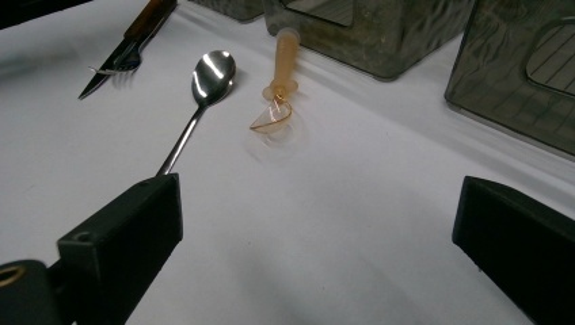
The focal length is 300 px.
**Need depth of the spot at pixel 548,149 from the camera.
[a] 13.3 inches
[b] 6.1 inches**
b

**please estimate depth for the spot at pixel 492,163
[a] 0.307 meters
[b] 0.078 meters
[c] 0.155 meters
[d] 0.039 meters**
c

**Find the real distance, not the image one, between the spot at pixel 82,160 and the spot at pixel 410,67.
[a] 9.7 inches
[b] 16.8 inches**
a

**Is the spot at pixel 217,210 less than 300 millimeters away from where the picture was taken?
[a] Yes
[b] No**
a

